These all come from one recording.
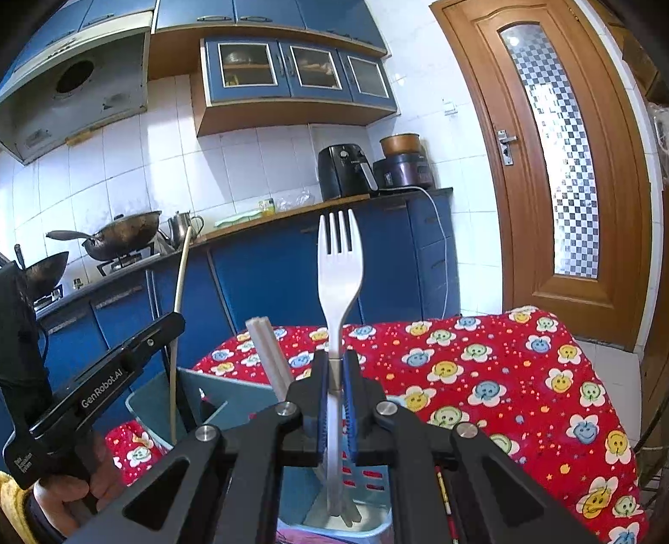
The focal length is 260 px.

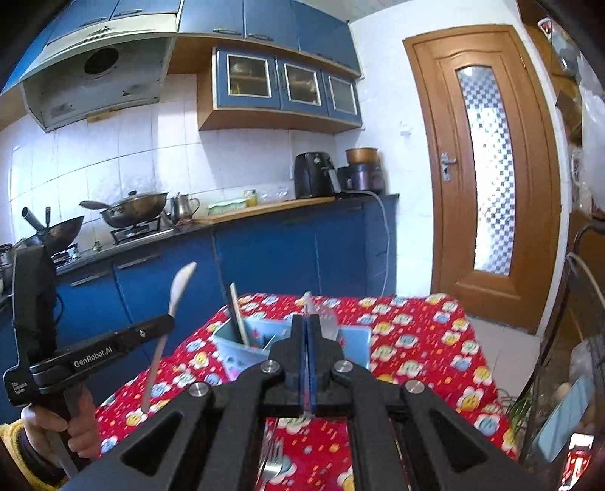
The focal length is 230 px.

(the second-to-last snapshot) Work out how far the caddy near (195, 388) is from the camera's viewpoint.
17.3 cm
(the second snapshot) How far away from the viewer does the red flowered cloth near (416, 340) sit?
35.9 cm
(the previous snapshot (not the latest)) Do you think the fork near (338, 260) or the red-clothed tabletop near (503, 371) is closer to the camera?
the fork
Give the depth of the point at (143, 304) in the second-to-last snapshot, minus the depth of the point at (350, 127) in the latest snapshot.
-91.2 cm
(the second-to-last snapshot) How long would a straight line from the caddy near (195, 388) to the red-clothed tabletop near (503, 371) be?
29.9 cm
